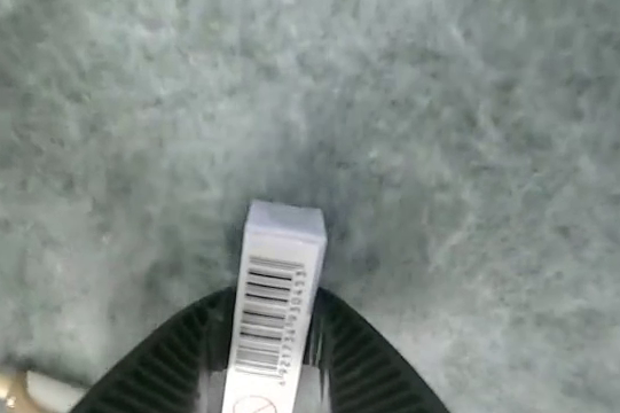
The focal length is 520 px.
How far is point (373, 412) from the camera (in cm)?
9.1
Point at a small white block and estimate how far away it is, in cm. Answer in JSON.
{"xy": [282, 255], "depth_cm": 10.2}
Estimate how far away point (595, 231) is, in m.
0.113
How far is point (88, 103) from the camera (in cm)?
10.6
